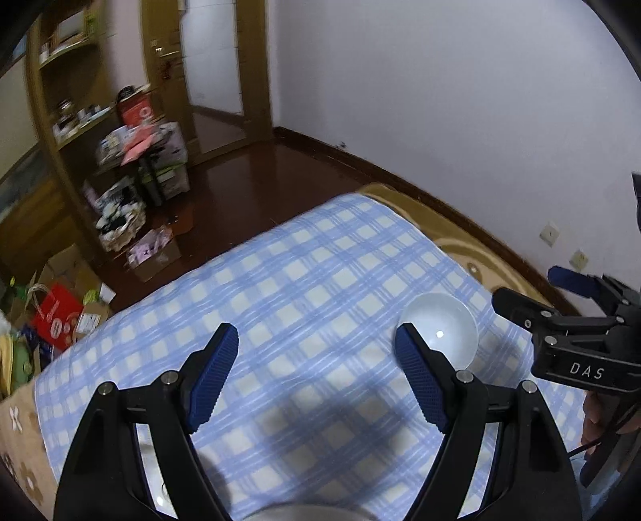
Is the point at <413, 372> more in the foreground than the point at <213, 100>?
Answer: Yes
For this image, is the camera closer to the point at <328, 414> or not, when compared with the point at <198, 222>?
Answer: Yes
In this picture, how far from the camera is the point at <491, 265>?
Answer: 406 mm
